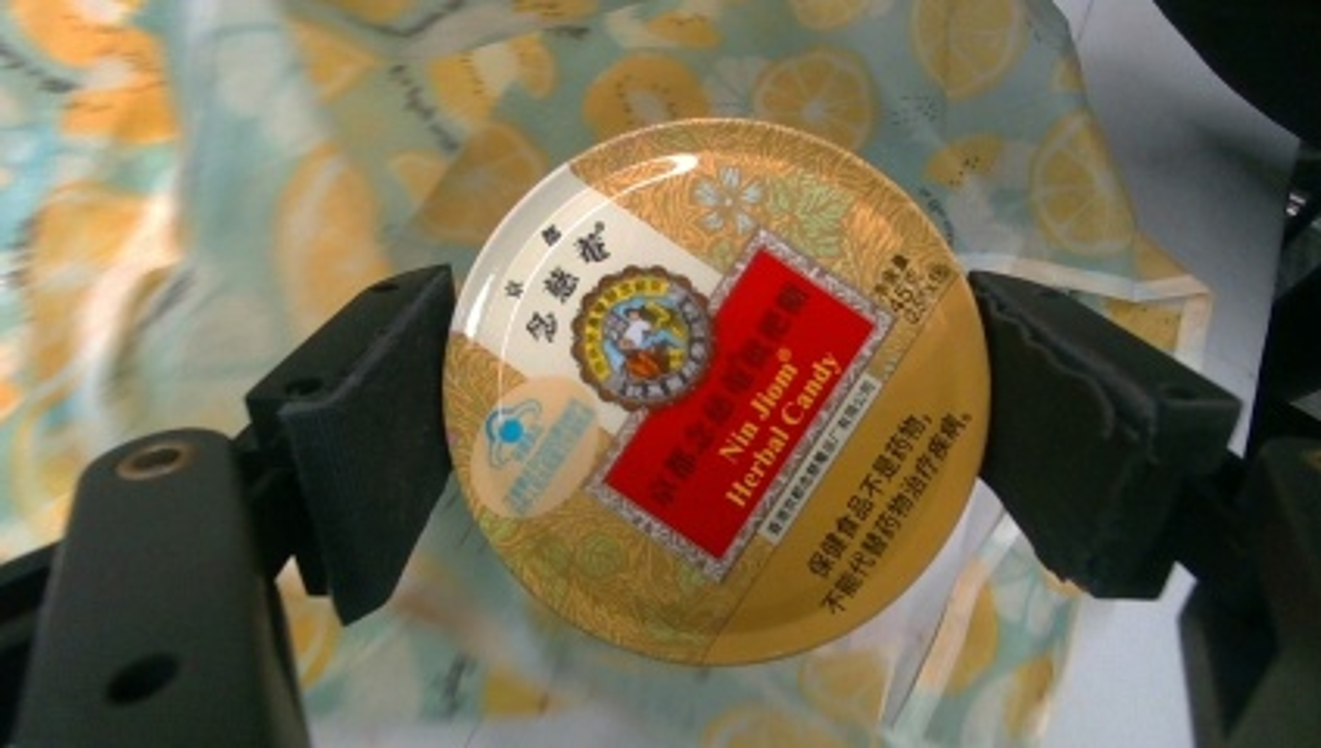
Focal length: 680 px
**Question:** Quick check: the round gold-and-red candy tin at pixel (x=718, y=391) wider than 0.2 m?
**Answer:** No

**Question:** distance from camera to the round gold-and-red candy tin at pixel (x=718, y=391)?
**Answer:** 0.080 m

